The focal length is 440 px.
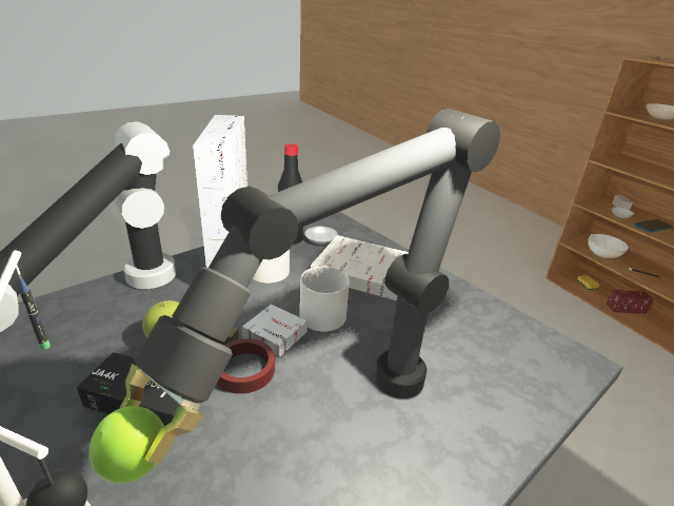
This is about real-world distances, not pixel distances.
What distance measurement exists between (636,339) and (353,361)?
1712mm

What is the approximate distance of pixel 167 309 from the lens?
28.15 inches

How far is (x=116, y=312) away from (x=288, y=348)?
1.081ft

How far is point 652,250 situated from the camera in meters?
2.038

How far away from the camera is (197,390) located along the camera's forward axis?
40.3cm

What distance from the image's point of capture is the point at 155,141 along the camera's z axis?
2.494 feet

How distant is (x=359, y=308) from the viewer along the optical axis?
0.863m

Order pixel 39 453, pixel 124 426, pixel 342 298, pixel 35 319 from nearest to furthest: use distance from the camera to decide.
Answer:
1. pixel 39 453
2. pixel 124 426
3. pixel 35 319
4. pixel 342 298

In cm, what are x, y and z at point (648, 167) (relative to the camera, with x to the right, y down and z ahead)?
(133.8, -36.9, 190.9)

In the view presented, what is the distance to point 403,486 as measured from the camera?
555 millimetres

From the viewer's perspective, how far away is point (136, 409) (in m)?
0.416

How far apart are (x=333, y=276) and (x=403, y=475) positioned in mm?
372

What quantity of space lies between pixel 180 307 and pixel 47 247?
0.345m

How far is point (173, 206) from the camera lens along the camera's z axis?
2755 millimetres

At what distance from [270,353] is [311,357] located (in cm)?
7.2

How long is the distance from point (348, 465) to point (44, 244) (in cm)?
52.7

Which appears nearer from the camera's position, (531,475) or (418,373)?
(531,475)

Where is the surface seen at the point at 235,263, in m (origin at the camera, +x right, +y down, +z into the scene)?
(-0.102, 0.010, 0.447)

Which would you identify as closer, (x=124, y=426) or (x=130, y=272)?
(x=124, y=426)

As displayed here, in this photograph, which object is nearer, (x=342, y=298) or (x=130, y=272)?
(x=342, y=298)

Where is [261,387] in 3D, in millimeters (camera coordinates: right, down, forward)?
(-115, 205, 677)

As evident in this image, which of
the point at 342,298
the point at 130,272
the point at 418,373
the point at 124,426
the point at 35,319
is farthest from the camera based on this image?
the point at 130,272

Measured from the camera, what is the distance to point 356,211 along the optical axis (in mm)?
2842
